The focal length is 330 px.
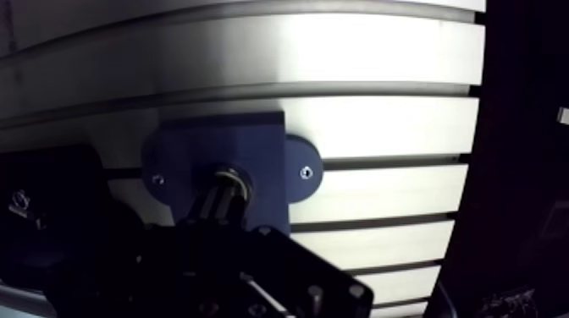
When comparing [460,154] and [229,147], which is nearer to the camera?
[229,147]

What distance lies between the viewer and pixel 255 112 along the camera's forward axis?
19.2 centimetres

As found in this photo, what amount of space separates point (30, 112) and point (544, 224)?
218.7cm

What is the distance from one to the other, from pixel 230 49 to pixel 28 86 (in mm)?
157

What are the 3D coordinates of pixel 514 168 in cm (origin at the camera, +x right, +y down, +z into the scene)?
(112.4, 0.4, 127.0)

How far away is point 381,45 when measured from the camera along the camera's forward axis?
0.175m

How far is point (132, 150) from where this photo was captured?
20.5 centimetres

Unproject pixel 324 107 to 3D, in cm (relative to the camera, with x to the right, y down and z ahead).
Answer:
(2.6, -3.6, 19.3)

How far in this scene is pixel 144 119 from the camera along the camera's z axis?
0.641ft

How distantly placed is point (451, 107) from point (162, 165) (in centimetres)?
18.6

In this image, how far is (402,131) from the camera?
19.9 centimetres

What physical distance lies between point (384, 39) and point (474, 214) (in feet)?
4.992

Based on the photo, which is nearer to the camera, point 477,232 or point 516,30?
point 516,30

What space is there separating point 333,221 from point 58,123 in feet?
0.716

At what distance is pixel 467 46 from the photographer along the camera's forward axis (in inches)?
6.76

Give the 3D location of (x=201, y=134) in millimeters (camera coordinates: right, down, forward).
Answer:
(-43, -18, 174)

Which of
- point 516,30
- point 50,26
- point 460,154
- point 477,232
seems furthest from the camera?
point 477,232

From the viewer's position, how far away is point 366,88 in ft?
0.631

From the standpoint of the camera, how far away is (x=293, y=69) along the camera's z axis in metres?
0.182

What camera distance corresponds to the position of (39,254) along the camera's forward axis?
0.240 metres

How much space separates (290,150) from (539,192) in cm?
180.8

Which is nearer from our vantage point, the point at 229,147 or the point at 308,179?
the point at 229,147

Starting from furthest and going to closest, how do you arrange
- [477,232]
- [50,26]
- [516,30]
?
[477,232], [516,30], [50,26]
